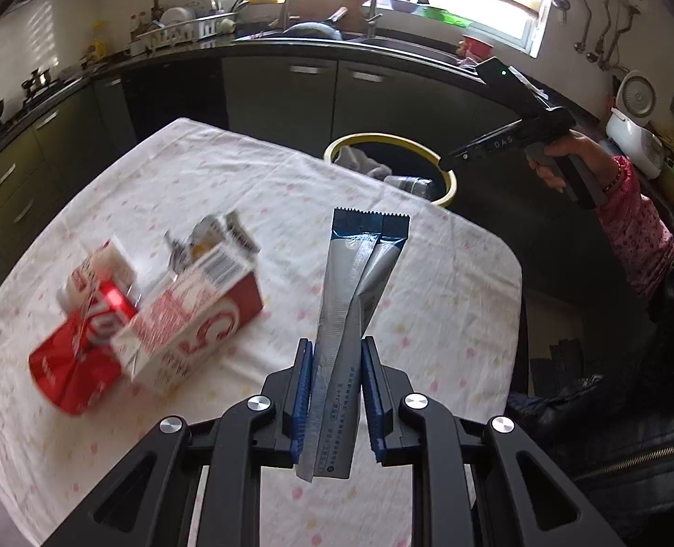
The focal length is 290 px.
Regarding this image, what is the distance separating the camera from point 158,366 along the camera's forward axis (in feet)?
0.50

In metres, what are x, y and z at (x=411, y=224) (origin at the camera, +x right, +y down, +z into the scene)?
(0.083, -0.054, 0.308)

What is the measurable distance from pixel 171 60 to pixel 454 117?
0.99 meters

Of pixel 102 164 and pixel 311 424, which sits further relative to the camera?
pixel 102 164

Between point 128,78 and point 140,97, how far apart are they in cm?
12.0

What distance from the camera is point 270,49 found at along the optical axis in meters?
0.65

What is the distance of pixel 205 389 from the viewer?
0.18m

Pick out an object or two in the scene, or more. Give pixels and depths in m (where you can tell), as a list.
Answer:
- yellow-rimmed bin [447,191]: 0.454 m
- milk carton [190,331]: 0.165 m
- red crushed can [73,359]

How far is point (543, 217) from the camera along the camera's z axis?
0.80 m

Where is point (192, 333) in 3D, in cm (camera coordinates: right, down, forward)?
(-9.4, 3.9, 16.7)

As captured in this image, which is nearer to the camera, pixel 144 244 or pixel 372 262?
pixel 372 262

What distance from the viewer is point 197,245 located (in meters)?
0.23

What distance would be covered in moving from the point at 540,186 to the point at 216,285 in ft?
3.16

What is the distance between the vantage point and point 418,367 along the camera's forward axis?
0.700 feet

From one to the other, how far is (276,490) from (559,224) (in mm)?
1107

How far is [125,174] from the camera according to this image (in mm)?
311

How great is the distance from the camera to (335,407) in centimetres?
9.2

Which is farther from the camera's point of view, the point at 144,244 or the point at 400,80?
the point at 400,80
